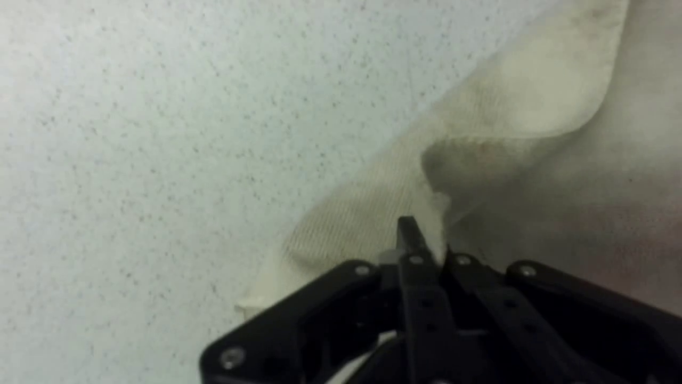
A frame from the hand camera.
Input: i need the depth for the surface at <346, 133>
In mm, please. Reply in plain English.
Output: The estimated depth of the surface at <346, 133> from the camera is 204 millimeters.
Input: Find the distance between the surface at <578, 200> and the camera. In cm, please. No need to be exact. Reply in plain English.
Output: In camera coordinates, the surface at <578, 200> has a depth of 21 centimeters.
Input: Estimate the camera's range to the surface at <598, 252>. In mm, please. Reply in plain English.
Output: From the lens, the surface at <598, 252> is about 211 millimeters away.
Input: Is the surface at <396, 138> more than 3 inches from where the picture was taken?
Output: Yes
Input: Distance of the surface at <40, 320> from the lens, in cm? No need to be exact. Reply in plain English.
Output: Looking through the camera, the surface at <40, 320> is about 24 centimeters away.
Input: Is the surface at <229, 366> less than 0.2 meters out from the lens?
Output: Yes
